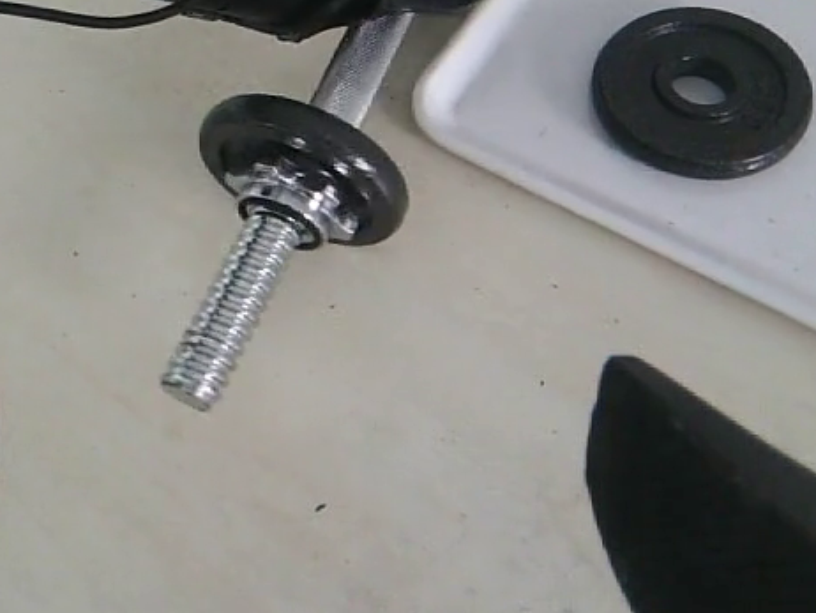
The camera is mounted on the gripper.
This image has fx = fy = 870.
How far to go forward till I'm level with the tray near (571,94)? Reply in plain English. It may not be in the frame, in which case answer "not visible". 0.318 m along the approach axis.
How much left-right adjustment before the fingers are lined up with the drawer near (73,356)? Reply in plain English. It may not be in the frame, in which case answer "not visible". not visible
